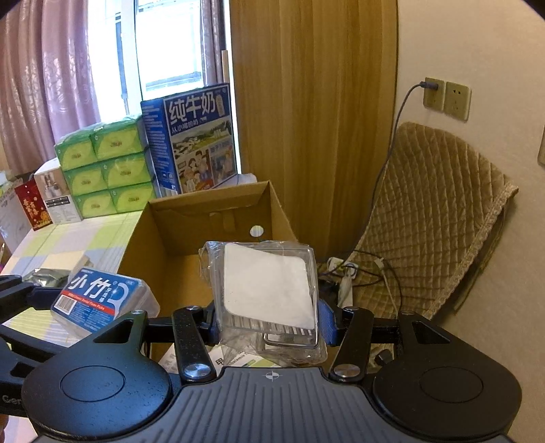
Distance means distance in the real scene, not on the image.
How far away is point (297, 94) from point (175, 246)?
516 millimetres

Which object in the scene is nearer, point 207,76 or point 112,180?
point 112,180

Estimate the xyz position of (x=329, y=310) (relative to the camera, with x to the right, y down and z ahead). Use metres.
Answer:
(0.025, 0.032, 0.106)

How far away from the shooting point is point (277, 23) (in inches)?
19.65

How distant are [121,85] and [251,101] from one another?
4.310 ft

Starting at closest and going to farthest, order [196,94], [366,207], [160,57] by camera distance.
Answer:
1. [196,94]
2. [366,207]
3. [160,57]

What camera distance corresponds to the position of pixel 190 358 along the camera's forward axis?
0.061m

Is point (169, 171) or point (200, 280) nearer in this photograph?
point (200, 280)

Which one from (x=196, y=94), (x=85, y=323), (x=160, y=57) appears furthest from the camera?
(x=160, y=57)

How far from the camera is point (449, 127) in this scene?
19.16 inches

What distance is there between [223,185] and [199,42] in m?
1.063

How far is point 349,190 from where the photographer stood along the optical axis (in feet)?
2.817

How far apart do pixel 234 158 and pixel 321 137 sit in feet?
0.881

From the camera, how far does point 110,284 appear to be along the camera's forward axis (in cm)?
15.2

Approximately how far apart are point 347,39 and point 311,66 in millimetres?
145

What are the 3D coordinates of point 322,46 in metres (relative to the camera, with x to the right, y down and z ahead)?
(0.141, -0.523, 0.554)

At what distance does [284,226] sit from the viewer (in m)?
0.340

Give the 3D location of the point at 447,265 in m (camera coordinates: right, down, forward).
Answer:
(0.403, 0.068, 0.483)

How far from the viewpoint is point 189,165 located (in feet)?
1.916

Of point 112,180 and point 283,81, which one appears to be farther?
point 283,81

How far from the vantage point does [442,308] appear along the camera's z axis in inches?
22.76

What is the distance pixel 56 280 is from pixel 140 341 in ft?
1.597

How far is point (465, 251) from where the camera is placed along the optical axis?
427mm
